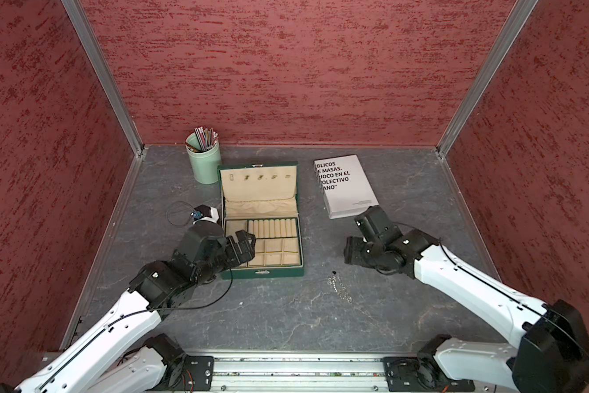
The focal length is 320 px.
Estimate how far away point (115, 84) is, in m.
1.049
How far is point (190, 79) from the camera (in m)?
1.038
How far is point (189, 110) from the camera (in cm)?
114.0
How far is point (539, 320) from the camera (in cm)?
42.9
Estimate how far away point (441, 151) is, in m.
1.263
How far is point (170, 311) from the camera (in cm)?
53.1
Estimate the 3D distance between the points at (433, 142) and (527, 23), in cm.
49.0
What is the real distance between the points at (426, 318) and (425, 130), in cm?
68.2
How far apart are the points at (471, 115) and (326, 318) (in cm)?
84.5
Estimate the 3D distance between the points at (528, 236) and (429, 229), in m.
0.248
